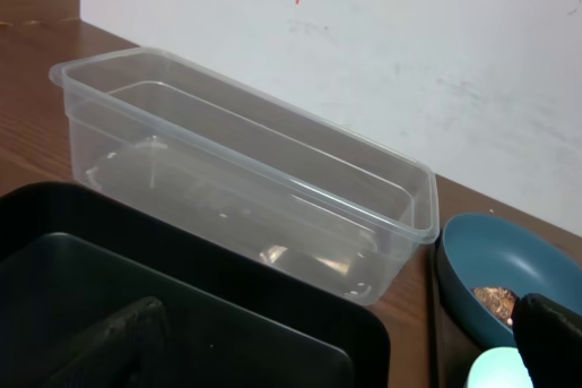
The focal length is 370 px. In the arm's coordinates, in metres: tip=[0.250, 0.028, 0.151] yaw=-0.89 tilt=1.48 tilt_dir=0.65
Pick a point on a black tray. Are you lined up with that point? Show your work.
Black tray: pixel (79, 256)
Spot straight below the gripper: below the picture
Offset right in the picture ≈ -0.136 m
Offset up in the picture ≈ 0.132 m
Picture right, in the arm's axes = (cos(yaw), sin(yaw)) = (cos(-0.89), sin(-0.89)) = (0.629, -0.777)
Picture up, in the arm's axes = (-sin(yaw), cos(yaw)) = (0.777, 0.629)
Move = offset right · picture right + offset up · picture up = -0.136 · (0.629, -0.777) + 0.132 · (0.777, 0.629) = (0.017, 0.189) m
Target = tip + move = (0.250, 0.028) + (0.017, 0.189) = (0.267, 0.217) m
Distance to move = √(0.017² + 0.189²) = 0.190 m
Lined up (within 0.02 m)? 0.190 ≥ 0.02, so no
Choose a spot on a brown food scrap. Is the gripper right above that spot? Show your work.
Brown food scrap: pixel (498, 298)
Spot straight below the gripper: below the picture
Offset right in the picture ≈ 0.217 m
Offset up in the picture ≈ 0.182 m
Picture right, in the arm's axes = (cos(yaw), sin(yaw)) = (cos(-0.89), sin(-0.89)) = (0.629, -0.777)
Picture up, in the arm's axes = (-sin(yaw), cos(yaw)) = (0.777, 0.629)
Move = offset right · picture right + offset up · picture up = 0.217 · (0.629, -0.777) + 0.182 · (0.777, 0.629) = (0.278, -0.054) m
Target = tip + move = (0.250, 0.028) + (0.278, -0.054) = (0.528, -0.026) m
Distance to move = √(0.278² + (-0.054)²) = 0.283 m
Lined up (within 0.02 m)? 0.283 ≥ 0.02, so no
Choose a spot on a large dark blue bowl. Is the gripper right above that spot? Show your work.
Large dark blue bowl: pixel (493, 253)
Spot straight below the gripper: below the picture
Offset right in the picture ≈ 0.252 m
Offset up in the picture ≈ 0.268 m
Picture right, in the arm's axes = (cos(yaw), sin(yaw)) = (cos(-0.89), sin(-0.89)) = (0.629, -0.777)
Picture up, in the arm's axes = (-sin(yaw), cos(yaw)) = (0.777, 0.629)
Move = offset right · picture right + offset up · picture up = 0.252 · (0.629, -0.777) + 0.268 · (0.777, 0.629) = (0.367, -0.027) m
Target = tip + move = (0.250, 0.028) + (0.367, -0.027) = (0.617, 0.001) m
Distance to move = √(0.367² + (-0.027)²) = 0.368 m
Lined up (within 0.02 m)? 0.368 ≥ 0.02, so no
